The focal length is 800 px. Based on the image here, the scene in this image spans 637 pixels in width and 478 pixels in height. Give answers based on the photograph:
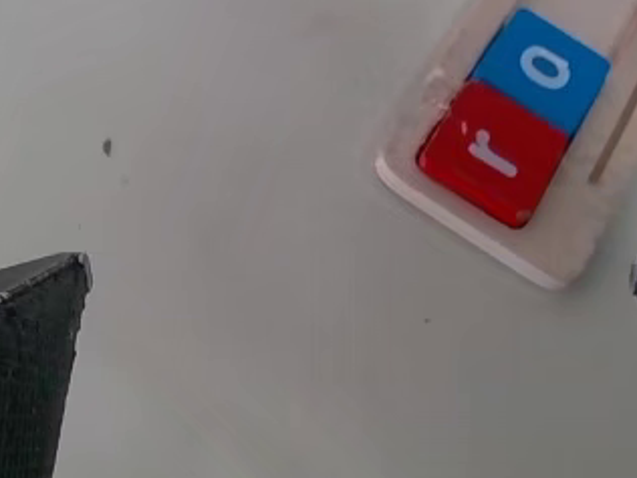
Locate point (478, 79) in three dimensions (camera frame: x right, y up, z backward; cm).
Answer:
(4.3, 4.3, -21.7)

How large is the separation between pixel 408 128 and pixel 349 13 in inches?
1.51

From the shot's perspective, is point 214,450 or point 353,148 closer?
point 214,450

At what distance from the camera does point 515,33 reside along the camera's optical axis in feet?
0.742

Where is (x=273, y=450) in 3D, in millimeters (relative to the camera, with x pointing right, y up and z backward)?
(-9, -43, -162)

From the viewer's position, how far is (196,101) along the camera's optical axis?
195mm

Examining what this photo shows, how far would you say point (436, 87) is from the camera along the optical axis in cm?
21.7

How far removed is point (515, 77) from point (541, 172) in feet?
0.096

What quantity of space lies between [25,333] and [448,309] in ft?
0.412

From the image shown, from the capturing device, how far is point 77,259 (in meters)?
0.101

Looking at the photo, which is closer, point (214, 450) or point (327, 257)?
point (214, 450)

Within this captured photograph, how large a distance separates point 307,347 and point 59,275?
90mm

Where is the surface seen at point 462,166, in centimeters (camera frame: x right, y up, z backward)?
(3.7, 1.9, -20.4)

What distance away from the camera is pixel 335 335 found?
17.9 cm

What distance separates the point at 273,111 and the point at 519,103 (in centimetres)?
6.7

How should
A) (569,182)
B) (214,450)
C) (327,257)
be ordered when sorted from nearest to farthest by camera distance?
(214,450)
(327,257)
(569,182)

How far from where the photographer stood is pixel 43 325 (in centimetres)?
8.5

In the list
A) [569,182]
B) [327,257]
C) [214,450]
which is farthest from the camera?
[569,182]

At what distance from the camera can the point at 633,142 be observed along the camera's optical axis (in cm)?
22.3

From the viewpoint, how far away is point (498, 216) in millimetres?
203

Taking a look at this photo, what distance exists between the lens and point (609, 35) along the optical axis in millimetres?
236
